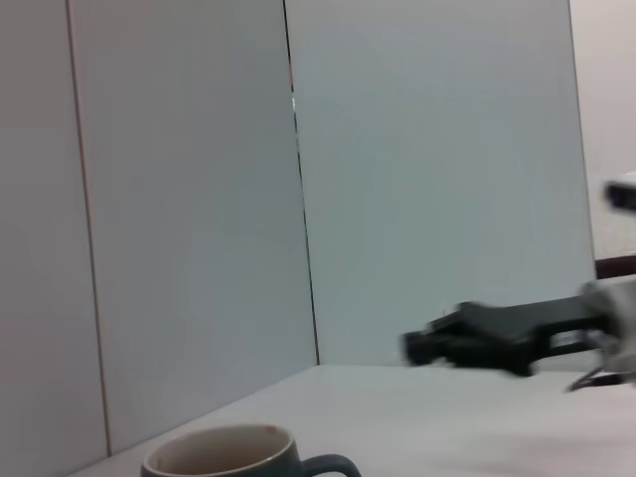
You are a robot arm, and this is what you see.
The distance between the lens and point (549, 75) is 71.9 cm.
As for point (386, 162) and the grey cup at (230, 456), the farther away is point (386, 162).
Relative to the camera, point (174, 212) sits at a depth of 68.0 cm.
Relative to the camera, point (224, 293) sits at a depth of 74.2 cm.
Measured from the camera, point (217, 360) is 72.3 cm away.
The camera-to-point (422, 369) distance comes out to 81.3 cm.
